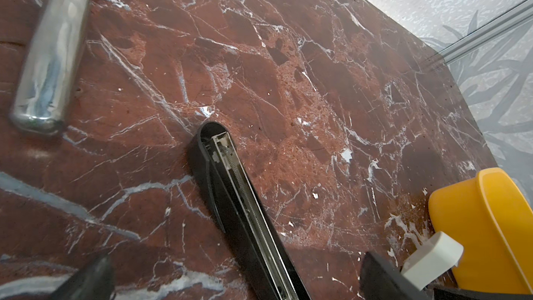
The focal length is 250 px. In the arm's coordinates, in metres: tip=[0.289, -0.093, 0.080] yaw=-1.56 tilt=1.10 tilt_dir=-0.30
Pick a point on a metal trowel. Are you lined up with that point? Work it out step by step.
Metal trowel: pixel (59, 53)
Where the gripper would land if lowered straight down: (170, 276)
Gap right in the image ~ -0.084 m
Gap up in the image ~ 0.096 m
Image right, in the arm's axes = (cos(yaw), sin(yaw)) = (cos(-1.56), sin(-1.56)) = (0.011, -1.000)
Image up, in the arm's axes = (-sin(yaw), cos(yaw)) = (1.000, 0.011)
Move = gap right * image right + gap up * image up = -0.084 * (0.011, -1.000) + 0.096 * (1.000, 0.011) = (0.095, 0.085) m
New position = tip + move = (0.289, -0.093) + (0.095, 0.085) = (0.384, -0.008) m
Distance to move = sqrt(0.095**2 + 0.085**2) = 0.127 m
Lined up (within 0.02 m)? 0.127 >= 0.02, so no
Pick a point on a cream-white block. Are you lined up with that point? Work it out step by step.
Cream-white block: pixel (432, 257)
Where the gripper would land if lowered straight down: (170, 276)
Gap right in the image ~ 0.191 m
Gap up in the image ~ 0.012 m
Image right, in the arm's axes = (cos(yaw), sin(yaw)) = (cos(-1.56), sin(-1.56)) = (0.011, -1.000)
Image up, in the arm's axes = (-sin(yaw), cos(yaw)) = (1.000, 0.011)
Move = gap right * image right + gap up * image up = 0.191 * (0.011, -1.000) + 0.012 * (1.000, 0.011) = (0.014, -0.191) m
New position = tip + move = (0.289, -0.093) + (0.014, -0.191) = (0.303, -0.284) m
Distance to move = sqrt(0.014**2 + (-0.191)**2) = 0.192 m
Lined up (within 0.02 m)? 0.192 >= 0.02, so no
